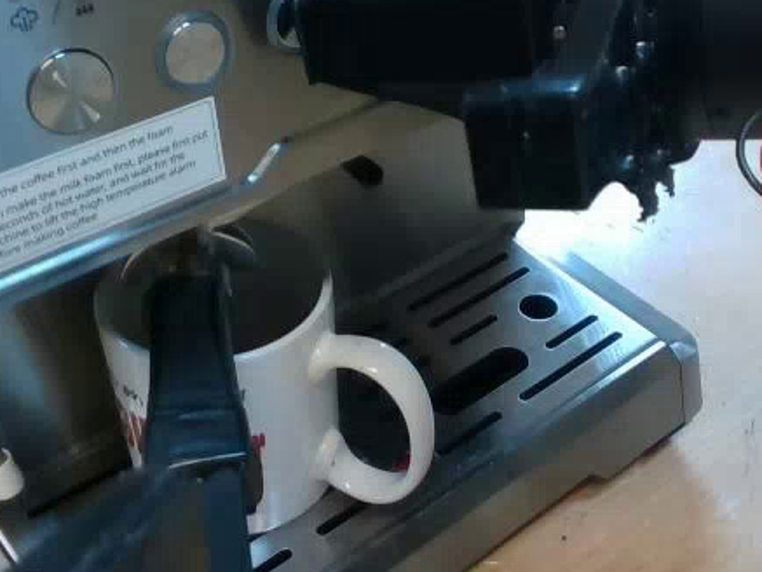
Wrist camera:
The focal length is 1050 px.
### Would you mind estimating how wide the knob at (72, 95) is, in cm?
About 1.8 centimetres

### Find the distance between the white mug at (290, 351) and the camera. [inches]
About 13.9 inches

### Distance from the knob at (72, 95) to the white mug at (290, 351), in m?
About 0.142 metres

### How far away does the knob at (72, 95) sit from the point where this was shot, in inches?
About 9.0 inches

